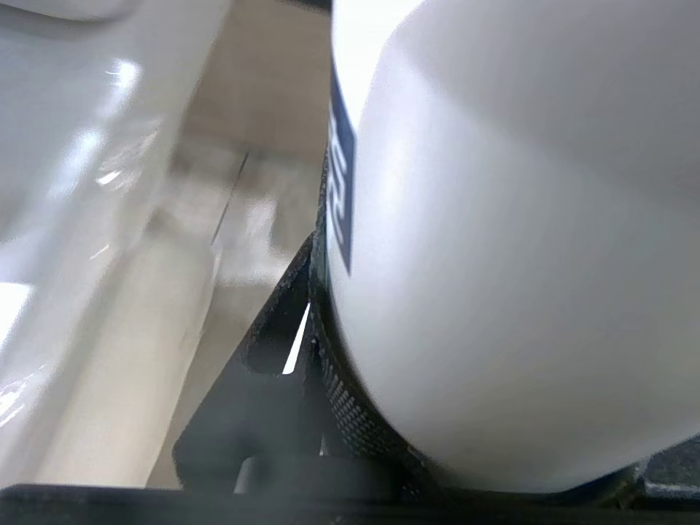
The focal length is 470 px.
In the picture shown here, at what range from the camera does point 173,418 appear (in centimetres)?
55.7

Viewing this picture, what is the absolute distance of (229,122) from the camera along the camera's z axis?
25.60 inches

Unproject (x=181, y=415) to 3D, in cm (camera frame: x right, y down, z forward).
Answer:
(-19.4, 17.7, 56.3)

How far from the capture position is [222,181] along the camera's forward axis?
0.673 meters

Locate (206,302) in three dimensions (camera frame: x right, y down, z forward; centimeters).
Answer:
(-17.6, 5.0, 60.0)

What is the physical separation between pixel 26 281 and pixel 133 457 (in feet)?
1.281

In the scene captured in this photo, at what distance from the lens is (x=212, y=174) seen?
67.4 centimetres

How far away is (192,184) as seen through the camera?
66.4 cm

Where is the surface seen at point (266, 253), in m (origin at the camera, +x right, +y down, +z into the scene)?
(-0.110, -0.013, 0.643)

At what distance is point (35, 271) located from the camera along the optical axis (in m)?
0.168

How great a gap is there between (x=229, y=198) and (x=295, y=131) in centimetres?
13.1

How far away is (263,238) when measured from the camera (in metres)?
0.650

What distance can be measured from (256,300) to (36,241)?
1.480ft

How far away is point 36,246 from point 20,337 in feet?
0.102

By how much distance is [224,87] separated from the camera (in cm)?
59.7

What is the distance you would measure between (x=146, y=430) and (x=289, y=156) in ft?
1.295

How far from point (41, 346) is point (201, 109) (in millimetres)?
529

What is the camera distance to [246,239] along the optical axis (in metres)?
0.646

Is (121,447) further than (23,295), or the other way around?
(121,447)
